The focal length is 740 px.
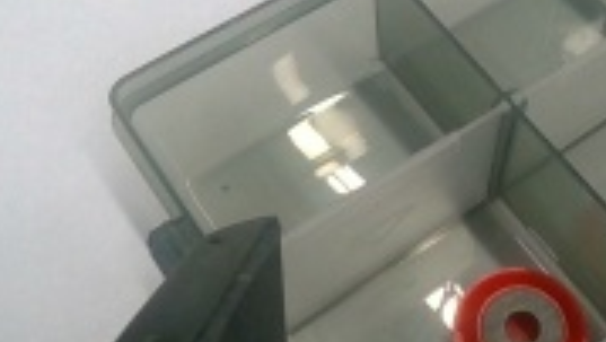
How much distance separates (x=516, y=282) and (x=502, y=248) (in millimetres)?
12

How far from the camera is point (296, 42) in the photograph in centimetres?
16.9

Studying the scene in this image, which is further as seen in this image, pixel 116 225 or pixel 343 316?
pixel 116 225

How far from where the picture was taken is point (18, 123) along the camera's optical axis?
0.20m

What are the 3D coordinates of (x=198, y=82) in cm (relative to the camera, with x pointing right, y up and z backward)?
(-2.1, 1.8, -15.9)

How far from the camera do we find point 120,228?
185mm

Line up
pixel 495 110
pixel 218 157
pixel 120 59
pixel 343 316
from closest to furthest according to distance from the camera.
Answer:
pixel 495 110 → pixel 343 316 → pixel 218 157 → pixel 120 59

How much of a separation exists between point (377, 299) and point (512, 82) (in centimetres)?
6.9

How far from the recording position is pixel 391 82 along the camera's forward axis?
0.628 feet

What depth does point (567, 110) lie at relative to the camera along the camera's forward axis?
0.517 feet

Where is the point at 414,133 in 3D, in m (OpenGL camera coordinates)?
(0.029, 0.009, -0.185)

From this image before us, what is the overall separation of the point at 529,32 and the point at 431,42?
5.2 centimetres

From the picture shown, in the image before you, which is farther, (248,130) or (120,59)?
(120,59)

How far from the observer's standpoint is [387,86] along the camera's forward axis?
0.19 metres

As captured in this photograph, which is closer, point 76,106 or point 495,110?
point 495,110

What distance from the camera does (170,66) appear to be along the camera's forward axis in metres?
0.15

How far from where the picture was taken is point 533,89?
141 mm

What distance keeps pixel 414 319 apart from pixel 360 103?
59 mm

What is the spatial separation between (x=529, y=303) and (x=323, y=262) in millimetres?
47

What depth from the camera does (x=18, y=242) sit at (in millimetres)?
187

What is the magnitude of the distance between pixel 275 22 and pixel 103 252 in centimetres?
6.9

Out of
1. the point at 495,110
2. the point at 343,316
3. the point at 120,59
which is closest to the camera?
the point at 495,110

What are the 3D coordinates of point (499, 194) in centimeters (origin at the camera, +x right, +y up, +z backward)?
(4.7, -0.5, -17.0)
